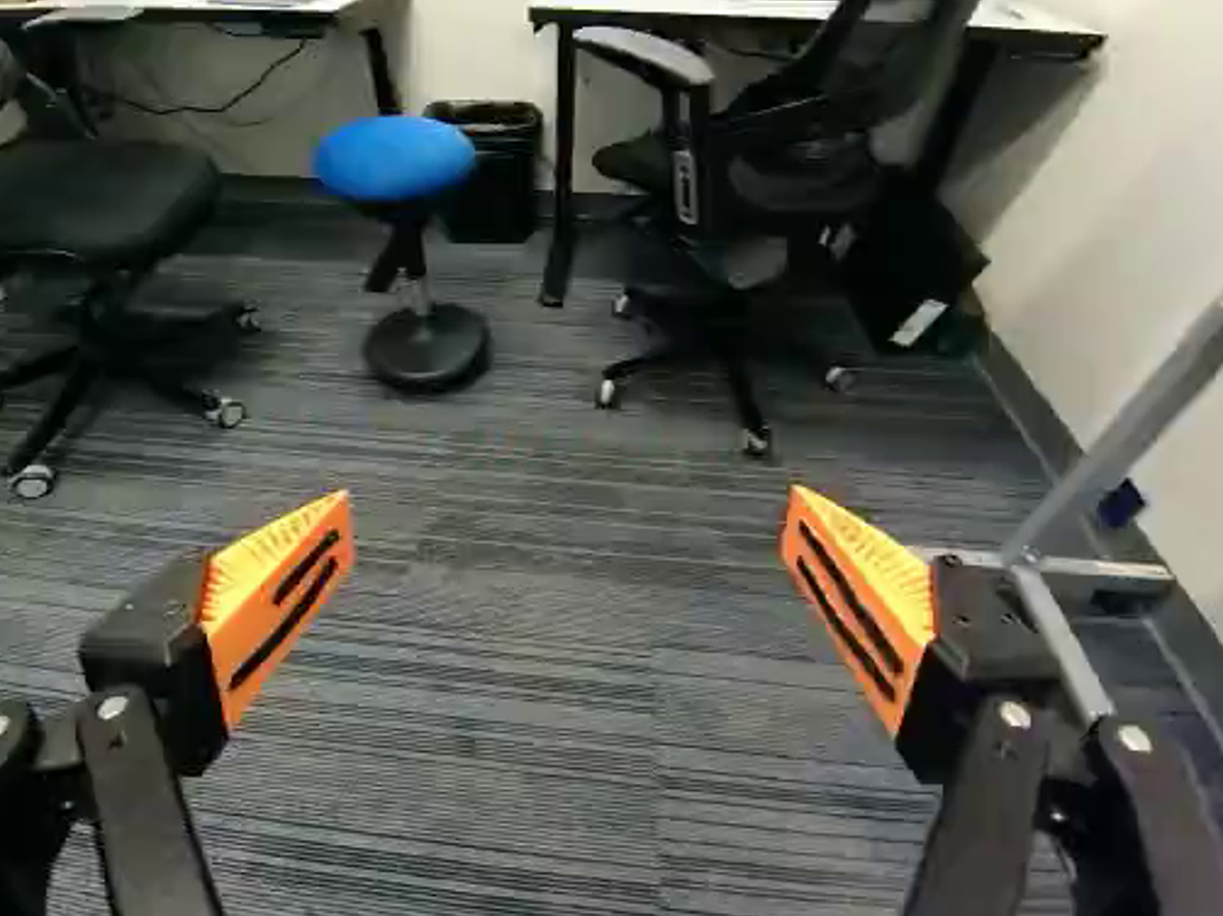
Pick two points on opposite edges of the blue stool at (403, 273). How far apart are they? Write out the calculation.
Actual size: about 58.6 cm
Edge pixels: (391, 119), (412, 388)
Apparent size = sqrt((412 - 391)^2 + (388 - 119)^2) = 270 px
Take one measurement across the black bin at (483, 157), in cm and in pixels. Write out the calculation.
Actual size: about 44.6 cm
Edge pixels: (483, 103), (483, 242)
Apparent size = 242 - 103 = 139 px
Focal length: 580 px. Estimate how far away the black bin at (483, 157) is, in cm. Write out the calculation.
Distance = focal length * actual size / apparent size = 580 * 44.6 / 139 = 186.1 cm
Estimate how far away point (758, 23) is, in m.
1.245
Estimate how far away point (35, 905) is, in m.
0.091
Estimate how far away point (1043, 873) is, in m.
0.742
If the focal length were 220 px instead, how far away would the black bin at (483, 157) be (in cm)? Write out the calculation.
Distance = focal length * actual size / apparent size = 220 * 44.6 / 139 = 70.6 cm
